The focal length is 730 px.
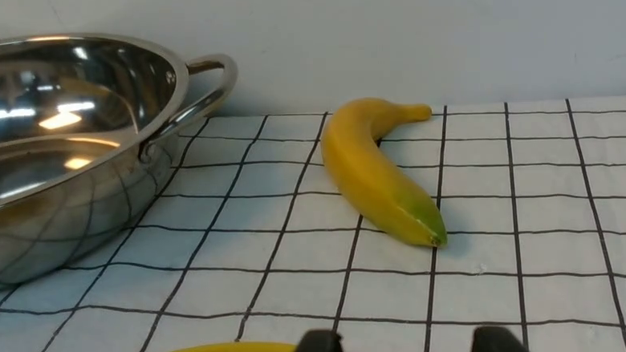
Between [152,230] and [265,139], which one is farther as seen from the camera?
[265,139]

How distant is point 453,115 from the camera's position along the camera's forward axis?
0.57 metres

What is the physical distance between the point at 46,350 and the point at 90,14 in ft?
0.96

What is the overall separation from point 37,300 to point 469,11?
1.159 ft

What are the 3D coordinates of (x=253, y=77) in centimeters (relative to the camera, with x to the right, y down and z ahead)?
(-4.8, -8.0, 59.7)

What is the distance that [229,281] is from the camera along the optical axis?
16.54 inches

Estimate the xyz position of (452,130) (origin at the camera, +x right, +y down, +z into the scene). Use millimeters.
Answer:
(105, -35, 546)

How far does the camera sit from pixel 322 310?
0.39 meters

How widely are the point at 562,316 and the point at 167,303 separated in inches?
8.39

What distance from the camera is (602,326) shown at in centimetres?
35.0

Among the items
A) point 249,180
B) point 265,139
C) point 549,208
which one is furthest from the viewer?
point 265,139

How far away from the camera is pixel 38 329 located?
40.8cm

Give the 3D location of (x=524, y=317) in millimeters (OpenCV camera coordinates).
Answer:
(108, 73, 363)

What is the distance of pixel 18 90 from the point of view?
23.23 inches

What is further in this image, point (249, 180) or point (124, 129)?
point (124, 129)

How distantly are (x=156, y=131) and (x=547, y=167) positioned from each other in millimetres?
255

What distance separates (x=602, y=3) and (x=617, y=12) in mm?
14

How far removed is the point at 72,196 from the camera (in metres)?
0.41

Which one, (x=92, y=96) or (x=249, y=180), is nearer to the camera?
(x=249, y=180)

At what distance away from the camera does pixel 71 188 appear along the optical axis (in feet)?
1.32

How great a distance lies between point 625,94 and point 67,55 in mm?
437

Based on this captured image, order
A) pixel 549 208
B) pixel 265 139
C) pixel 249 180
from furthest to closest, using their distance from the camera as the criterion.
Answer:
pixel 265 139 → pixel 249 180 → pixel 549 208

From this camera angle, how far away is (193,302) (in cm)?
40.9
